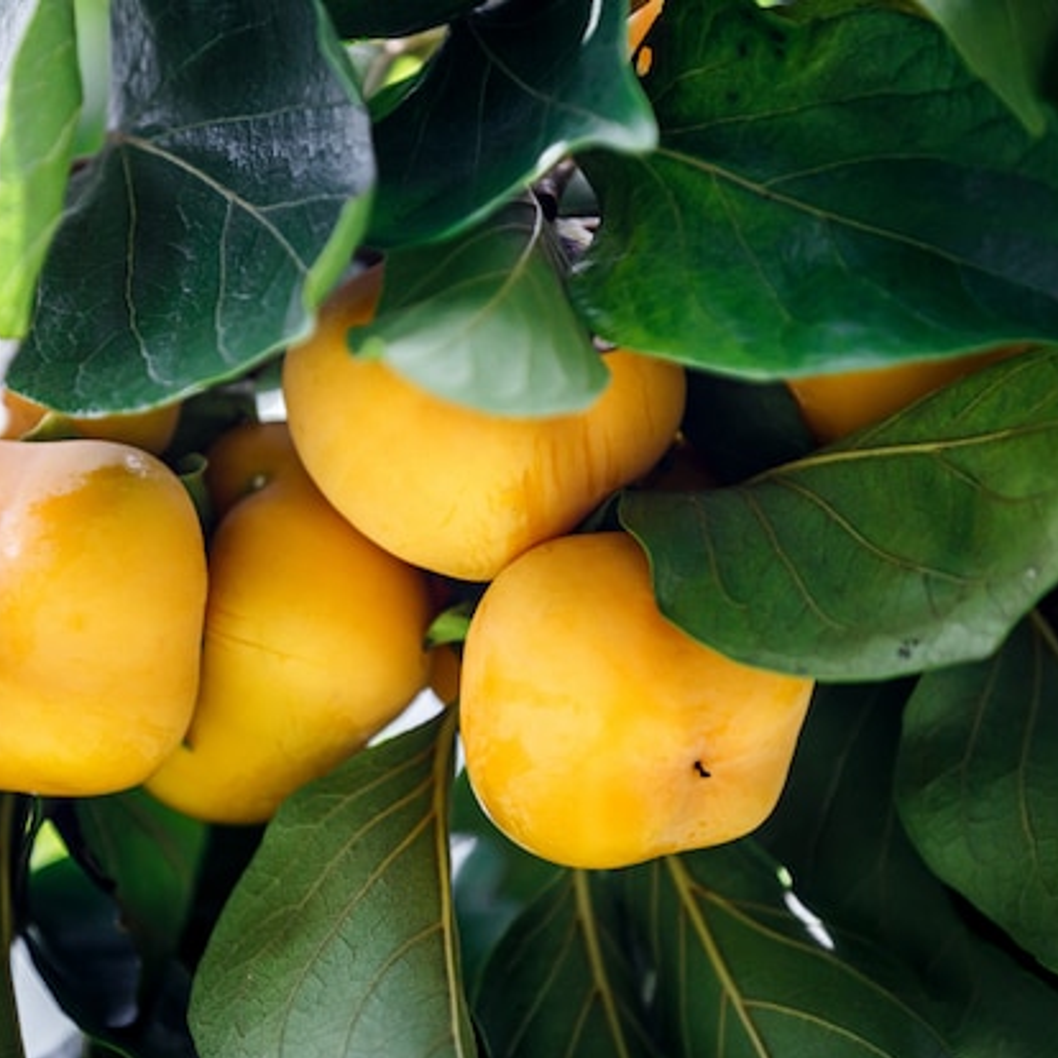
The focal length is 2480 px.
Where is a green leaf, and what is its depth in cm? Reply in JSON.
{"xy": [916, 520], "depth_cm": 44.3}
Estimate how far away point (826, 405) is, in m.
0.48
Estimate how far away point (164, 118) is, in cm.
47.4
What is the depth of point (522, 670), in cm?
45.6
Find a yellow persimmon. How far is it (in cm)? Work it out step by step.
Location: (463, 453)
Opposite edges: (295, 428), (652, 463)
Size in the image = √((652 − 295)² + (463 − 428)²) = 359 px
Real size ≈ 6.8 cm
Depth = focal length × real size ÷ size in the image = 2480 × 6.8 ÷ 359 = 47.0 cm
